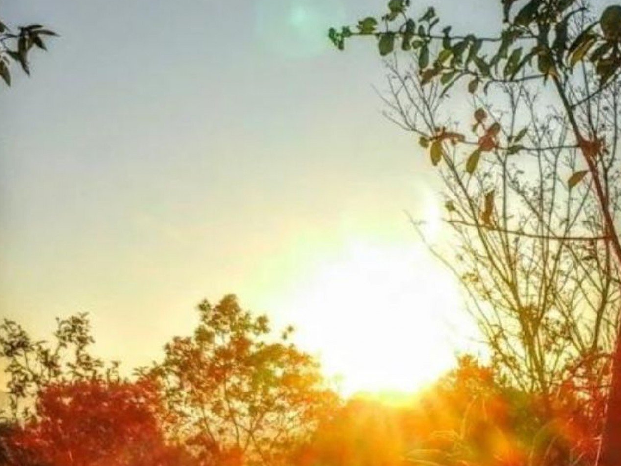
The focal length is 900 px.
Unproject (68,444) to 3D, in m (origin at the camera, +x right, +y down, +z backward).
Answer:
(-5.60, 4.89, -21.79)

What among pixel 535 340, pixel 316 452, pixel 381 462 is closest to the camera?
pixel 535 340

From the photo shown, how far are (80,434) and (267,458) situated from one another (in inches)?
177

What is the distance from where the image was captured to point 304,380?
22977 mm

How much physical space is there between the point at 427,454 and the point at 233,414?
72.6 feet

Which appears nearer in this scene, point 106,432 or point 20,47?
point 20,47

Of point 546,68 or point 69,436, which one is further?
point 69,436

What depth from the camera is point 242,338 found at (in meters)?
22.5

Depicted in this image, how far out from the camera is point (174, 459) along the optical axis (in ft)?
74.8

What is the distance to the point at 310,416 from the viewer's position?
73.3 feet

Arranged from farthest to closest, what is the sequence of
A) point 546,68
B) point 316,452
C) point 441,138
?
point 316,452 → point 441,138 → point 546,68

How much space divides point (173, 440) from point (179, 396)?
1.12 m

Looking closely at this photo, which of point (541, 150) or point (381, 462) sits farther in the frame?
point (381, 462)

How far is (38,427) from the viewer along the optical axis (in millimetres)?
21143

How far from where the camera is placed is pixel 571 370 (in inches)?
46.4

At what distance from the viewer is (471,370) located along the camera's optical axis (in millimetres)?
5902

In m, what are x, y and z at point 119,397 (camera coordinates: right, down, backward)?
(-4.52, 3.90, -22.11)

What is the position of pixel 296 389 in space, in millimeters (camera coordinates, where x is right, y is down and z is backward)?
(-330, 3892, -22831)

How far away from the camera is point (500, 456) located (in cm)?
102

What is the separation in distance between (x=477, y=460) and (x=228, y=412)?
72.7 ft

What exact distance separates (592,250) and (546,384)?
29 cm

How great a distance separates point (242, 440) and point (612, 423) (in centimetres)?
2217

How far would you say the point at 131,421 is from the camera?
2245cm
